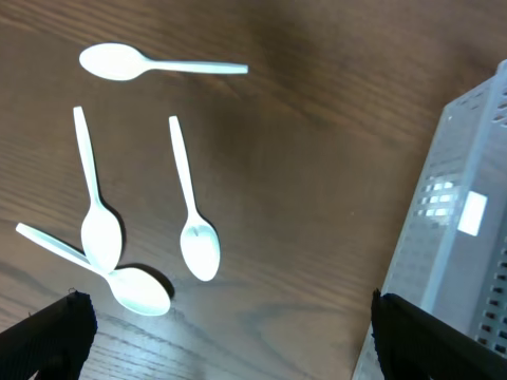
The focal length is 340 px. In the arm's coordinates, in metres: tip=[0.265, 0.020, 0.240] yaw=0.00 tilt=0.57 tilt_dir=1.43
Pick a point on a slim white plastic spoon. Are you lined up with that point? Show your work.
Slim white plastic spoon: pixel (138, 291)
Spot straight below the gripper: (206, 249)
Gap right in the image ≈ -0.065 m
Gap up in the image ≈ -0.041 m
Image right, in the arm's axes = (cos(yaw), sin(yaw)) = (cos(0.00), sin(0.00)) = (1.000, 0.000)
Image up, in the arm's axes = (-sin(yaw), cos(yaw)) = (0.000, 1.000)
Move = gap right · image right + gap up · image up = -0.065 · (1.000, 0.000) + (-0.041) · (0.000, 1.000) = (-0.065, -0.041) m
Goal = tip + move = (0.265, 0.020) + (-0.065, -0.041) = (0.200, -0.021) m
Distance to move = √((-0.065)² + (-0.041)²) = 0.077 m
Lined up (within 0.02 m)? 0.077 ≥ 0.02, so no
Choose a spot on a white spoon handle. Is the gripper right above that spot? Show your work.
White spoon handle: pixel (80, 120)
Spot straight below the gripper: (206, 249)
Gap right in the image ≈ -0.130 m
Gap up in the image ≈ 0.128 m
Image right, in the arm's axes = (cos(yaw), sin(yaw)) = (cos(0.00), sin(0.00)) = (1.000, 0.000)
Image up, in the arm's axes = (-sin(yaw), cos(yaw)) = (0.000, 1.000)
Move = gap right · image right + gap up · image up = -0.130 · (1.000, 0.000) + 0.128 · (0.000, 1.000) = (-0.130, 0.128) m
Goal = tip + move = (0.265, 0.020) + (-0.130, 0.128) = (0.135, 0.148) m
Distance to move = √((-0.130)² + 0.128²) = 0.182 m
Lined up (within 0.02 m)? 0.182 ≥ 0.02, so no
